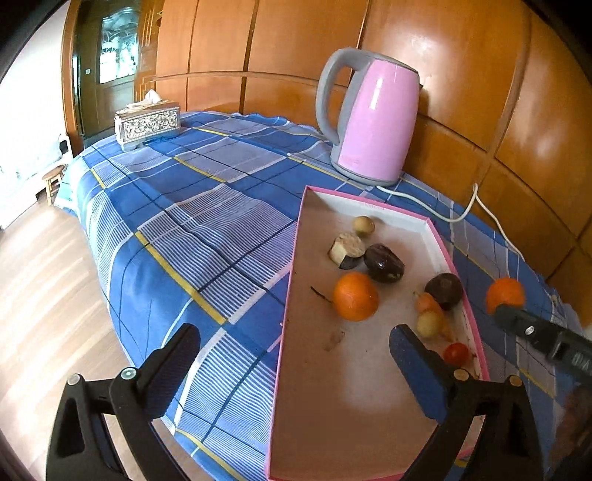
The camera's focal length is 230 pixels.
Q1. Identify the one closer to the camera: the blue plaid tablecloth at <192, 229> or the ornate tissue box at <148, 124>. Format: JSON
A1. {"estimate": "blue plaid tablecloth"}

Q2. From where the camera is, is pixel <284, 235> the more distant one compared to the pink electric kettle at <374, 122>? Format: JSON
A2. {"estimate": false}

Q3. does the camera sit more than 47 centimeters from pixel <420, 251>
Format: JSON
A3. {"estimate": false}

